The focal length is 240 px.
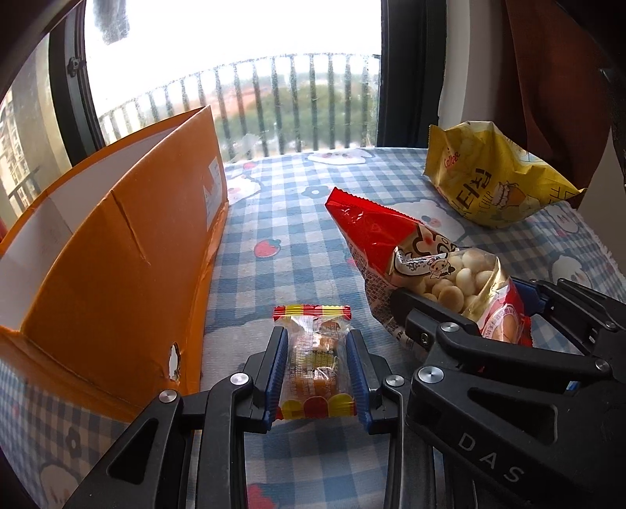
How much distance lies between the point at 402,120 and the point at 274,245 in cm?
46.9

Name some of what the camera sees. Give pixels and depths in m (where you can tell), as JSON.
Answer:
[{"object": "desk", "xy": [297, 219], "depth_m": 0.219}, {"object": "open orange cardboard box", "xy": [117, 251], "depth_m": 0.061}, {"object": "small clear snack packet", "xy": [314, 364]}]

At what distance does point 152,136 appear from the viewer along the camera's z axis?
0.165 m

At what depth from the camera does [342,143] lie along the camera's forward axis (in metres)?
1.797

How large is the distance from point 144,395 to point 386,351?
0.414 feet

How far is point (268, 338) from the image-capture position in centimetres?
14.2

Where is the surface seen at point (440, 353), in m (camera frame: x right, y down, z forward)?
(0.040, 0.026, 0.068)

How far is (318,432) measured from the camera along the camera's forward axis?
0.105m

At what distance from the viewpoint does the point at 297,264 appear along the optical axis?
182 mm

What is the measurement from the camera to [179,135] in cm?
10.6

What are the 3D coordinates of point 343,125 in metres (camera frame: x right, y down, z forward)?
(0.219, -1.183, 1.664)

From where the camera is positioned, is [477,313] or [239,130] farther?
[239,130]

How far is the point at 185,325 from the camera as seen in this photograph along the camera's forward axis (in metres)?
0.119

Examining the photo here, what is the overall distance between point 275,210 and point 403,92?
1.435 ft

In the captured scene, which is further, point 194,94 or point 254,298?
point 194,94

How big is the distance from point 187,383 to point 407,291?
122 mm

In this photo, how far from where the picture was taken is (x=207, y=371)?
0.414 ft
